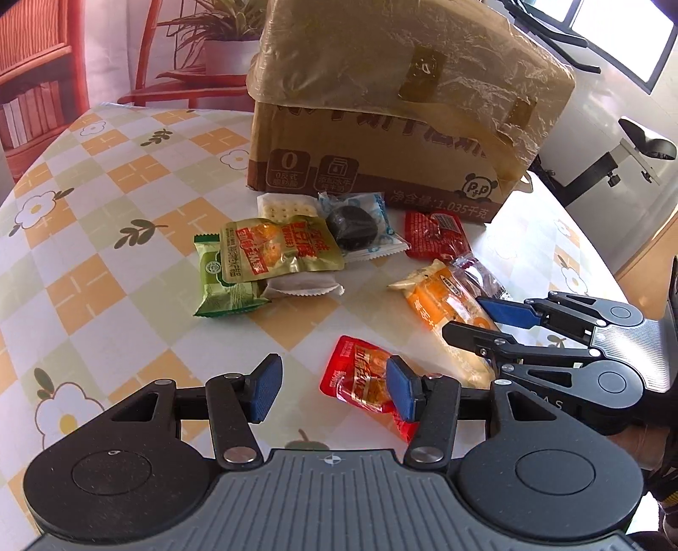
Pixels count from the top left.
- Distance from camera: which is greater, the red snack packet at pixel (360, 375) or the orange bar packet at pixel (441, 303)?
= orange bar packet
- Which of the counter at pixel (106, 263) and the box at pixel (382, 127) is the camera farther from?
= box
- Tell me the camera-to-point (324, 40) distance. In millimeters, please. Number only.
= 175
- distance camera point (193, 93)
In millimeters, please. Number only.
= 539
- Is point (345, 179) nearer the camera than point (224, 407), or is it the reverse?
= point (224, 407)
